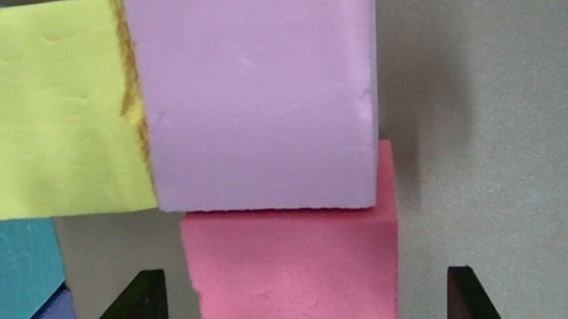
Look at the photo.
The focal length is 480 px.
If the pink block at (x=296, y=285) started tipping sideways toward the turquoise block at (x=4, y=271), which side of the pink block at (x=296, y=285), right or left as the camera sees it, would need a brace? left
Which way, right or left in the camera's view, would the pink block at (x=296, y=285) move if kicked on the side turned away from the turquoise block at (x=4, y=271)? left
